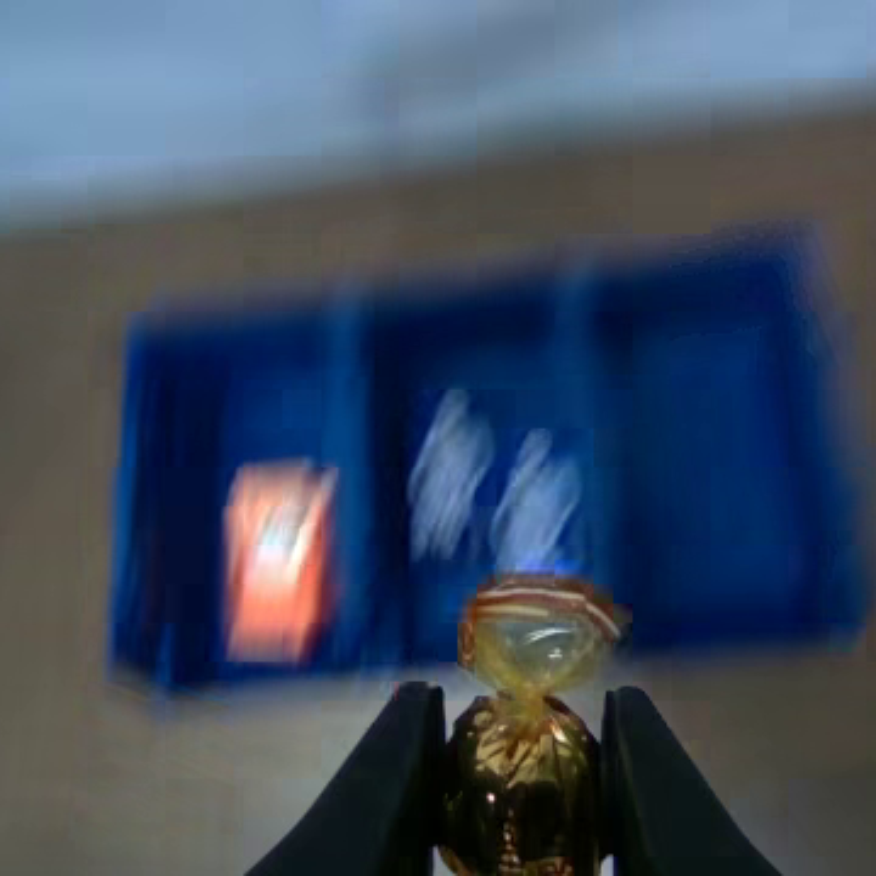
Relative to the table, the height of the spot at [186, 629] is 2 inches.
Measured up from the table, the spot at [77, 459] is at 0 inches.
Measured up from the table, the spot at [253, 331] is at 3 inches.
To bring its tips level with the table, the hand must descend 11 inches.
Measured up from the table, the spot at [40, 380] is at 0 inches.
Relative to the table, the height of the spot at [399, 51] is 4 inches.
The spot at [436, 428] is 1 inch above the table.
